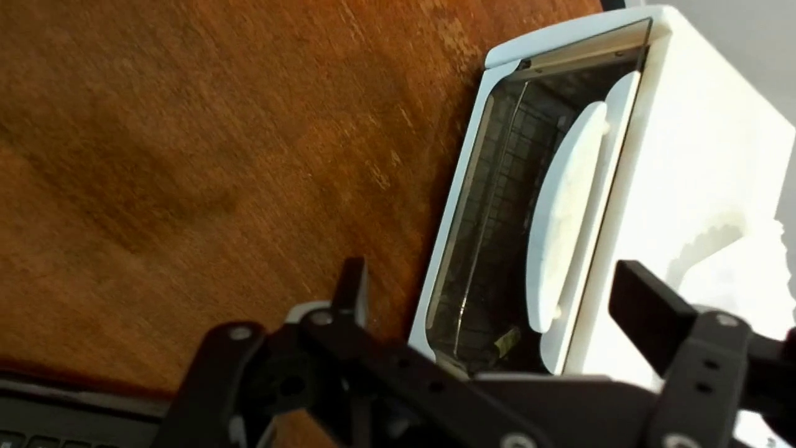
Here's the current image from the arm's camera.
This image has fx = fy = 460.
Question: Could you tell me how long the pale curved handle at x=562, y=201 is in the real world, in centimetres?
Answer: Probably 13.4 centimetres.

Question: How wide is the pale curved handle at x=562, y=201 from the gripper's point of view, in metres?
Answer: Close to 0.028 metres.

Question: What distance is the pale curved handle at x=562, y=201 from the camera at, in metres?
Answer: The pale curved handle at x=562, y=201 sits about 0.264 metres away.

